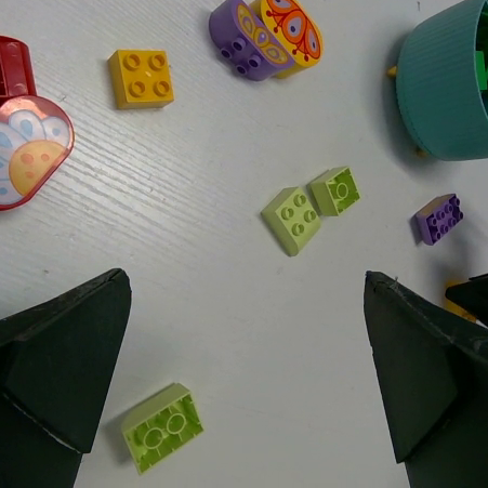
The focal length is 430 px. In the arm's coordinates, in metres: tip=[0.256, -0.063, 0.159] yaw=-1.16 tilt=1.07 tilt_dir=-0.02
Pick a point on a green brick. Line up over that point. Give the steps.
Green brick: at (163, 423)
Going straight down, the gripper lands at: (109, 265)
Offset right in the picture ≈ 0.029 m
Offset up in the picture ≈ -0.099 m
Picture right, in the arm's axes = (cos(yaw), sin(yaw)) = (cos(-1.16), sin(-1.16)) = (0.399, -0.917)
Picture up, in the arm's axes = (-sin(yaw), cos(yaw)) = (0.917, 0.399)
Move = offset right · picture right + offset up · picture up = 0.029 · (0.399, -0.917) + (-0.099) · (0.917, 0.399) = (-0.079, -0.066) m
Goal = tip + move = (0.256, -0.063) + (-0.079, -0.066) = (0.177, -0.129) m
Length of the move = √((-0.079)² + (-0.066)²) = 0.103 m
Already lined up (within 0.02 m)? 0.103 ≥ 0.02, so no
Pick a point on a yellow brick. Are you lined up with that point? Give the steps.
Yellow brick: at (142, 82)
Going straight down, the gripper lands at: (109, 265)
Offset right in the picture ≈ 0.008 m
Offset up in the picture ≈ 0.112 m
Picture right, in the arm's axes = (cos(yaw), sin(yaw)) = (cos(-1.16), sin(-1.16)) = (0.399, -0.917)
Picture up, in the arm's axes = (-sin(yaw), cos(yaw)) = (0.917, 0.399)
Move = offset right · picture right + offset up · picture up = 0.008 · (0.399, -0.917) + 0.112 · (0.917, 0.399) = (0.106, 0.037) m
Goal = tip + move = (0.256, -0.063) + (0.106, 0.037) = (0.362, -0.026) m
Length of the move = √(0.106² + 0.037²) = 0.112 m
Lined up (within 0.02 m)? 0.112 ≥ 0.02, so no
